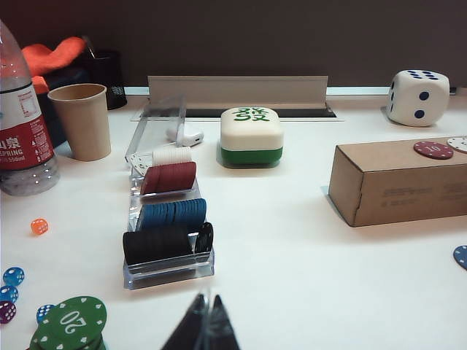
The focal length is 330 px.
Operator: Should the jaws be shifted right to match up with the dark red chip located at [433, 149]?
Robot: Yes
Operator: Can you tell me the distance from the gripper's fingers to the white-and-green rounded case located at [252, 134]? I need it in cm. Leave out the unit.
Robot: 35.0
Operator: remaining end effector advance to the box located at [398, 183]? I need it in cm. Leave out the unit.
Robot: 22.5
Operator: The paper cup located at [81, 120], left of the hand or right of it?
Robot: left
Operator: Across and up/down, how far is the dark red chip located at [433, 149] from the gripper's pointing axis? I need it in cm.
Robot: right by 21.3; down by 6.9
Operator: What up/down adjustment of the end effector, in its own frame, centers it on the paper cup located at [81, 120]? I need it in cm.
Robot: down by 7.1
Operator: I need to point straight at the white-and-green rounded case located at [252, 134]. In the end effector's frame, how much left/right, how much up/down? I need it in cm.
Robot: right by 2.2; down by 8.3
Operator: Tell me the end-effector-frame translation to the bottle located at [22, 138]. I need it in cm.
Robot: left by 23.5; down by 6.4; forward by 27.6
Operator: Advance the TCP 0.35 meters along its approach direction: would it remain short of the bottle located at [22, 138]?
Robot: No
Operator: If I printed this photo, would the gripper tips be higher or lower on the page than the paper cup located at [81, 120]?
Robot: Lower
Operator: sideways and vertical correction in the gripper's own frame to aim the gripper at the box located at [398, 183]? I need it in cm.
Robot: right by 16.6; down by 8.9
